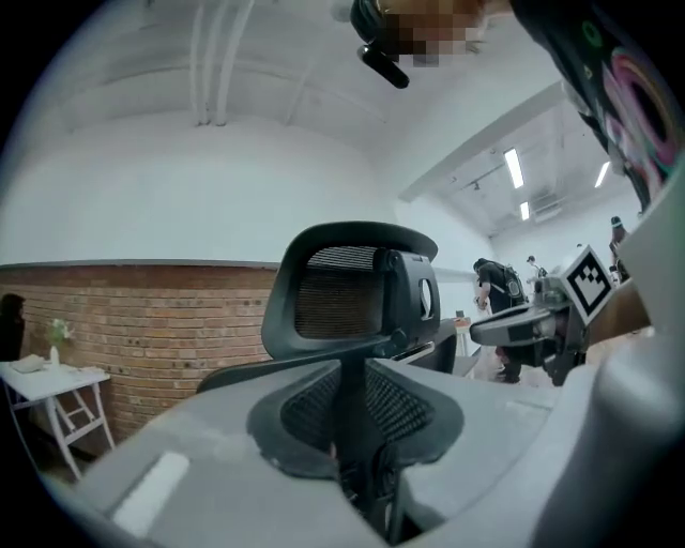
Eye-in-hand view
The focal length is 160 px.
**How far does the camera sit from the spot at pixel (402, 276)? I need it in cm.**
Somewhere near 18.4 cm.

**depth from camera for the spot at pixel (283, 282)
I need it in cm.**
Roughly 21.4 cm.

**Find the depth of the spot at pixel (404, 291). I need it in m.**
Maybe 0.182 m.

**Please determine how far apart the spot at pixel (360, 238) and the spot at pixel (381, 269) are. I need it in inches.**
roughly 1.9 in

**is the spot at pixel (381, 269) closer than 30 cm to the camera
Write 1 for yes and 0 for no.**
1

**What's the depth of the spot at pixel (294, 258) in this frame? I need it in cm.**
It's roughly 21.4 cm from the lens.

